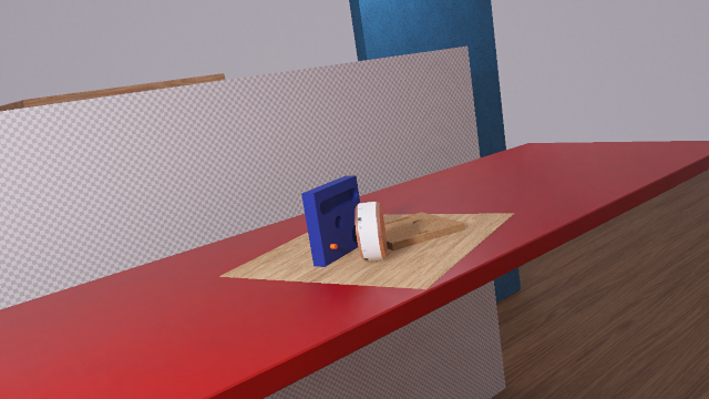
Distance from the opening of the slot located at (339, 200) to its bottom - 0.5 inches
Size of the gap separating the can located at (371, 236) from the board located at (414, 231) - 0.4 inches
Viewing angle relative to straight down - 79 degrees
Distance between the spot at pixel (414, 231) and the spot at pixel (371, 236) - 5.8 inches
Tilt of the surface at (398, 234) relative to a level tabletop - 0 degrees
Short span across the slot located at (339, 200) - 0.8 inches
